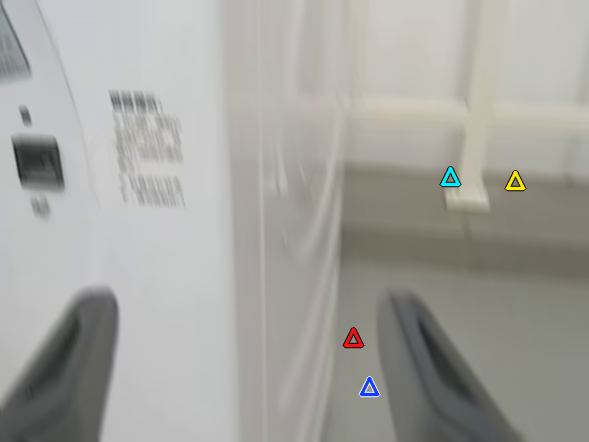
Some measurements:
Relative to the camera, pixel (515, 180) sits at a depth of one thousand two hundred seventy-four millimetres.
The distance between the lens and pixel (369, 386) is eight hundred thirty-five millimetres.
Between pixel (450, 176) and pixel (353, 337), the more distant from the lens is pixel (450, 176).
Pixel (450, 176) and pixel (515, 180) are one hundred thirty-five millimetres apart.
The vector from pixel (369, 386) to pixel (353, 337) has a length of ninety-nine millimetres.
